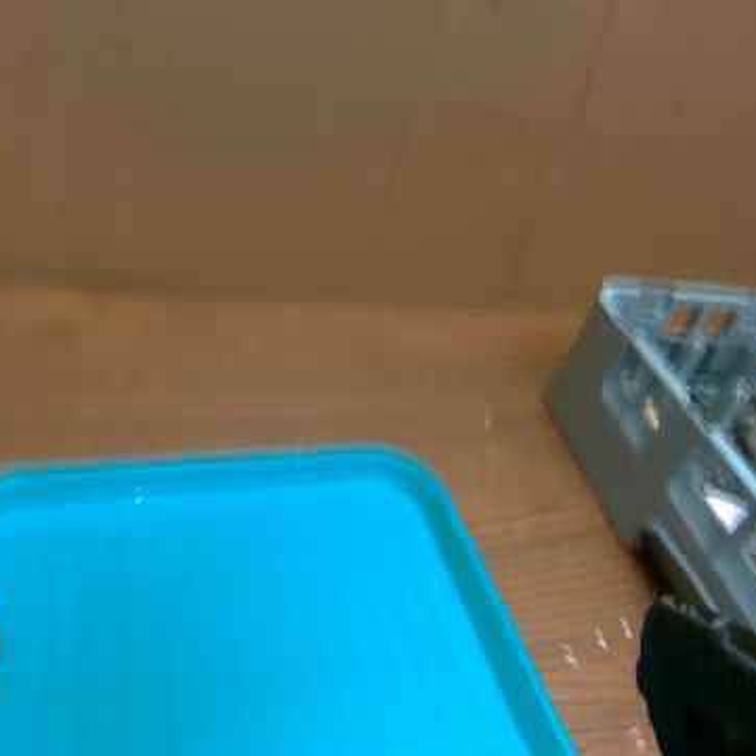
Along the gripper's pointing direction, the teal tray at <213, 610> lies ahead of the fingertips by 204 mm.
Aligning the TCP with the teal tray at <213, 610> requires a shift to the left.
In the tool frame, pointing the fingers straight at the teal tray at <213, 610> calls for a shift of 57 mm to the left and 201 mm down.
